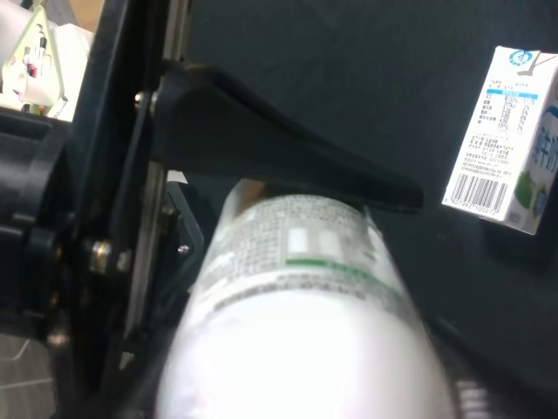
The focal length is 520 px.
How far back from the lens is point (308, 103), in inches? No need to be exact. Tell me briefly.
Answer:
The z-distance from the camera to point (308, 103) is 20 in.
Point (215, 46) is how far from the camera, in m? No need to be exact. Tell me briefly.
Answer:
The camera is separated from point (215, 46) by 0.59 m.
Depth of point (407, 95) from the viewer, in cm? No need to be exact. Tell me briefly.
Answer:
The range from the camera to point (407, 95) is 44 cm.
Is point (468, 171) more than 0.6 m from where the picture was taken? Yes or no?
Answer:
no
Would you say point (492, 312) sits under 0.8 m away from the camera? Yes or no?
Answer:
yes
